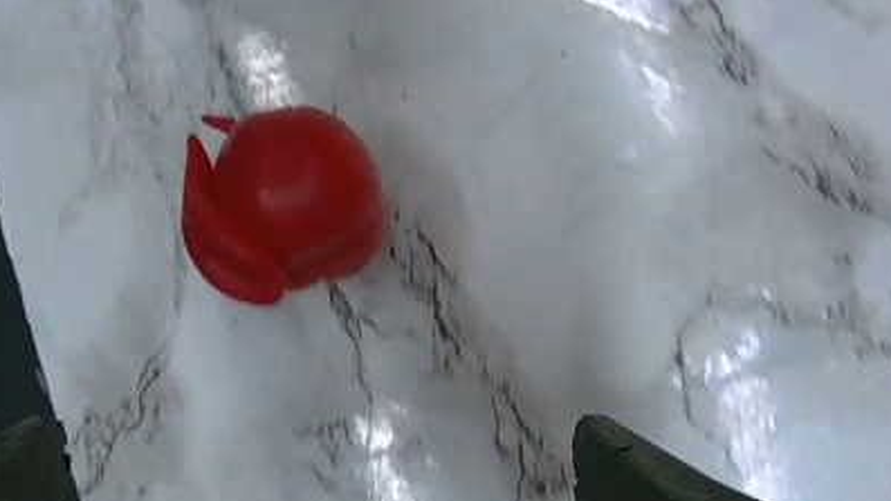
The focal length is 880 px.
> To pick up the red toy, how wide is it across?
0.036m
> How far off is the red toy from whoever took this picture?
0.152m
